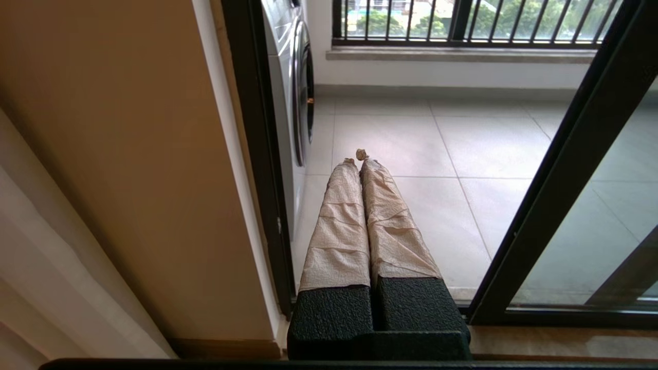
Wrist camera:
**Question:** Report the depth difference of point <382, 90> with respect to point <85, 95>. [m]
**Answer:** Looks like 1.722 m.

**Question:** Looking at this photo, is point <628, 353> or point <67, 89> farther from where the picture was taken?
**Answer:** Point <628, 353>, I'd say.

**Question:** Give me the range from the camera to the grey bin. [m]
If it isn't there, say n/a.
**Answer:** n/a

